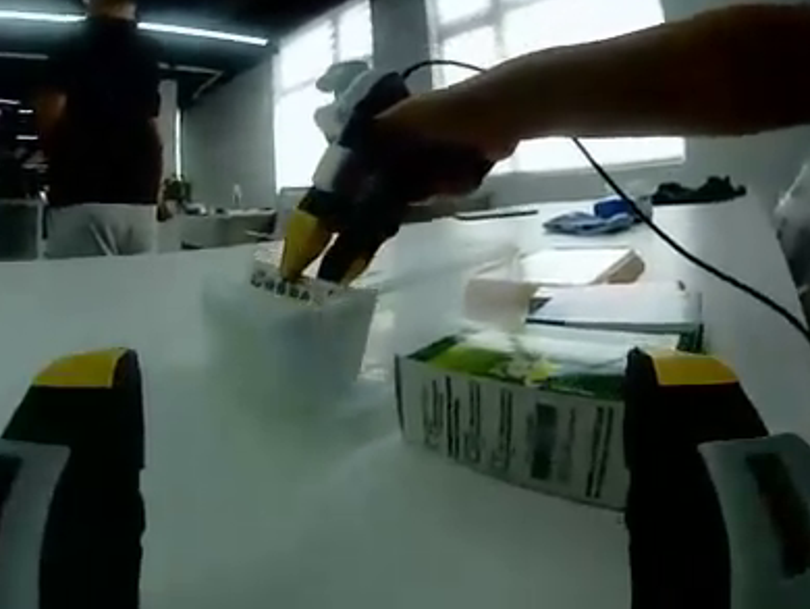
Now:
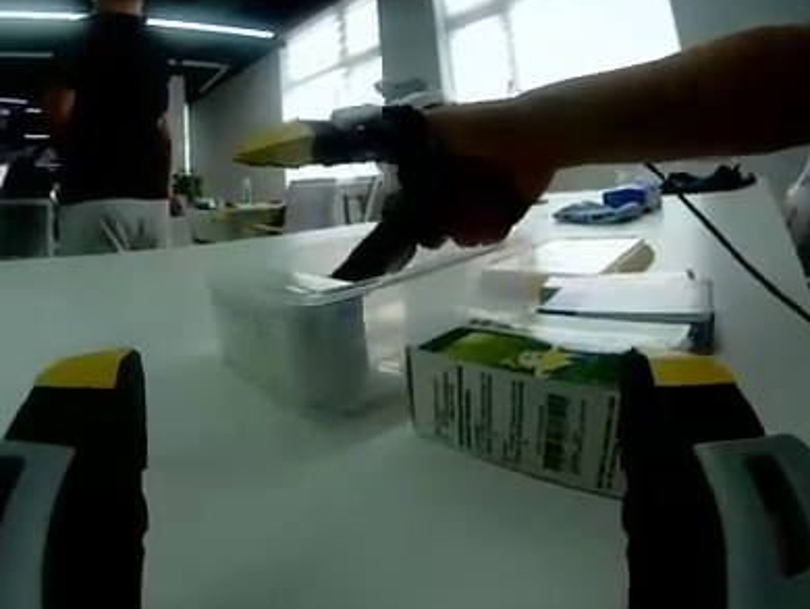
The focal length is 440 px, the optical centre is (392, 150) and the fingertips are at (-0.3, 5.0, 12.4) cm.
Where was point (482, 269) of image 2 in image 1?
[471, 278]
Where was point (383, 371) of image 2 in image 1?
[371, 379]
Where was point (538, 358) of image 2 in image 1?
[528, 368]
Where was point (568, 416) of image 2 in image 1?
[556, 426]
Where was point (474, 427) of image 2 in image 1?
[463, 436]
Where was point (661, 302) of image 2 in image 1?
[651, 312]
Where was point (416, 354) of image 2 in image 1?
[405, 363]
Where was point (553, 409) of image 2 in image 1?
[542, 419]
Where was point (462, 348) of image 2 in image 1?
[450, 357]
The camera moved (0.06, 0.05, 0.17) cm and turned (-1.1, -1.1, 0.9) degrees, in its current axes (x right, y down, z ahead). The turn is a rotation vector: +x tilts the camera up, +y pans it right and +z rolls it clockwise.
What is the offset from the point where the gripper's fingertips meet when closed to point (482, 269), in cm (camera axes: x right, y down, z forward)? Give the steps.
Same point in image 1: (471, 278)
Lens distortion: small
Corrected for the turn = (471, 278) rotated by (1.1, 1.1, -0.9) degrees = (481, 268)
Shift in x = 481 - 482 = -1 px, too small to triangulate
Depth by eye: about 33.2 cm
Right of the camera: about 7.1 cm
Down from the camera: about 9.3 cm
From the fingertips = (right, down, depth) - fingertips = (7.1, 9.3, 33.2) - (-0.3, 5.0, 12.4) = (7.4, 4.3, 20.8) cm
Between the fingers? no
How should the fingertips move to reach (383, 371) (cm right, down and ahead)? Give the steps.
Same point in image 1: (371, 379)
Lens distortion: too large to triangulate
Depth by eye: about 25.5 cm
Right of the camera: about -0.6 cm
Down from the camera: about 14.0 cm
From the fingertips = (right, down, depth) - fingertips = (-0.6, 14.0, 25.5) - (-0.3, 5.0, 12.4) = (-0.3, 9.0, 13.1) cm
Between the fingers? no
